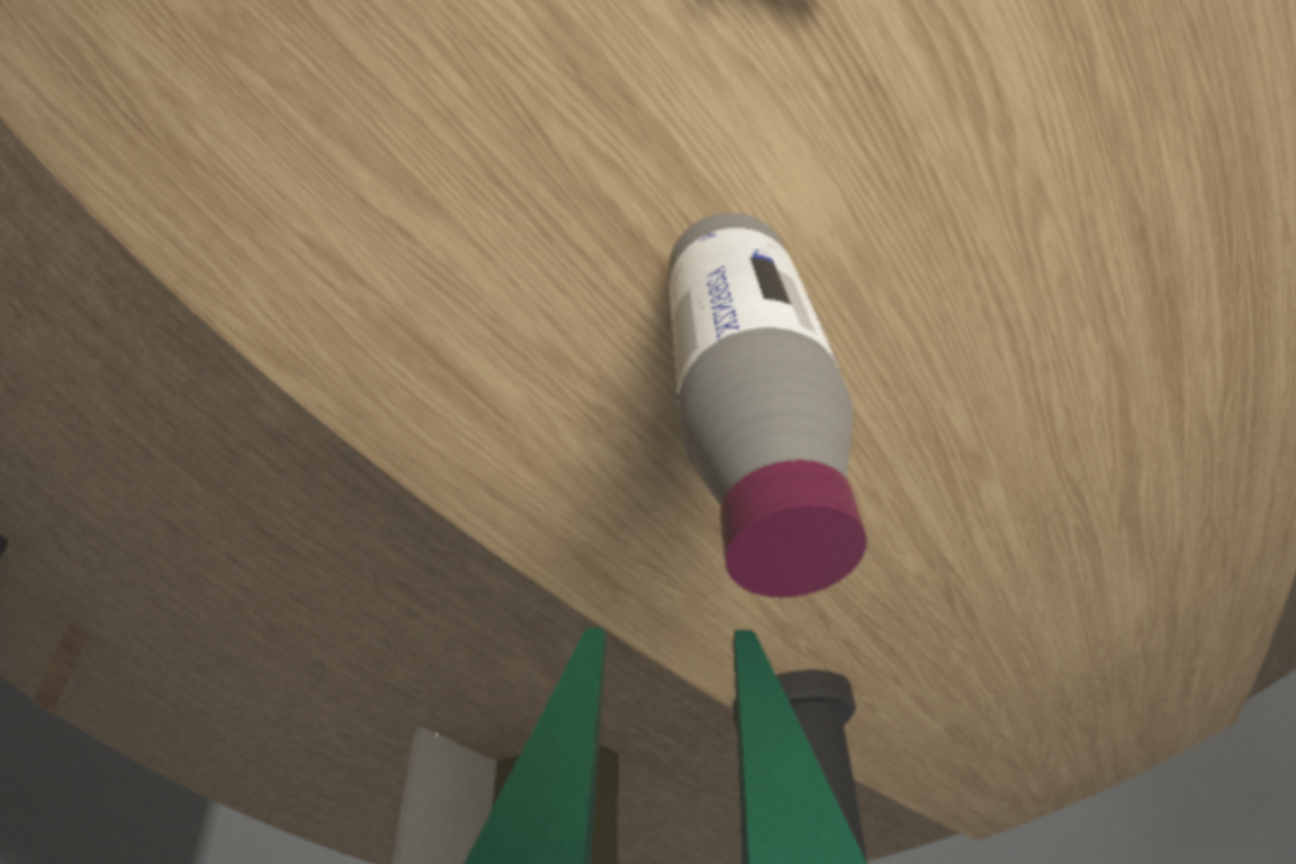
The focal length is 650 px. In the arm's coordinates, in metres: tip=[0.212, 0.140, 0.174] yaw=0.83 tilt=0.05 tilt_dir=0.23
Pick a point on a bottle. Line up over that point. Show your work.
Bottle: at (763, 409)
Going straight down, the gripper lands at: (654, 281)
Offset right in the picture ≈ 0.022 m
Offset up in the picture ≈ 0.022 m (measured in the arm's xy plane; from this camera angle, the point appears below the landing spot)
Picture right, in the arm's axes = (cos(yaw), sin(yaw)) = (cos(0.83), sin(0.83)) = (0.675, 0.738)
Picture up, in the arm's axes = (-sin(yaw), cos(yaw)) = (-0.738, 0.675)
Move = offset right × picture right + offset up × picture up = 0.022 × (0.675, 0.738) + 0.022 × (-0.738, 0.675) = (-0.001, 0.031) m
New position = tip + move = (0.212, 0.140) + (-0.001, 0.031) = (0.211, 0.171) m
Distance to move = √((-0.001)² + 0.031²) = 0.031 m
Lined up before the move (within 0.02 m)? 0.031 ≥ 0.02, so no
